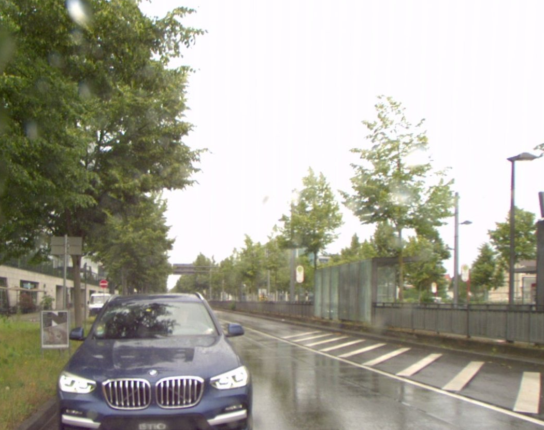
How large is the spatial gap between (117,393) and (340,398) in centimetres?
514

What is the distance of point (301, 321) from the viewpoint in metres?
28.1

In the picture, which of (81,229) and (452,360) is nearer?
(452,360)

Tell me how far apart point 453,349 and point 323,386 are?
21.3 ft

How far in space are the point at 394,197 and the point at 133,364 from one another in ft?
54.0

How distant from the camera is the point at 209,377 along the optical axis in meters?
3.99

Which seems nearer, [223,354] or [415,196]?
[223,354]

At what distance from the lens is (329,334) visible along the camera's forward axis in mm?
21117

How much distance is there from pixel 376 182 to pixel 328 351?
6.38 m

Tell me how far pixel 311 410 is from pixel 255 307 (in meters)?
36.4

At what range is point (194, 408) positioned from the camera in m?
3.80

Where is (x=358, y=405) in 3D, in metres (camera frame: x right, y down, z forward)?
(1.28, 2.93, 7.33)

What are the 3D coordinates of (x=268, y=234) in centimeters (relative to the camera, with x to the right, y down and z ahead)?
(-71, 164, 3826)

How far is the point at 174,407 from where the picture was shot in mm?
3562

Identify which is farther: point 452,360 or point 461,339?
point 461,339

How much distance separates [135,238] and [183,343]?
94.3 feet

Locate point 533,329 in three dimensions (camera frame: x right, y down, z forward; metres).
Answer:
(5.57, 2.64, 11.65)

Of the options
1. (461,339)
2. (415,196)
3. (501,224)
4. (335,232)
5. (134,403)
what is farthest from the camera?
(501,224)

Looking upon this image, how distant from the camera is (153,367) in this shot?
422 cm

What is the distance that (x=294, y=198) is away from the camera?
33736 mm

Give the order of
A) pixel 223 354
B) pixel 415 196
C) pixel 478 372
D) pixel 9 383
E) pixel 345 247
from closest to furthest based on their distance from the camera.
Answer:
pixel 223 354 → pixel 9 383 → pixel 478 372 → pixel 415 196 → pixel 345 247

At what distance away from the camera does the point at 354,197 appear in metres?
19.1

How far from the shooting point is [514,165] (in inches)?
516
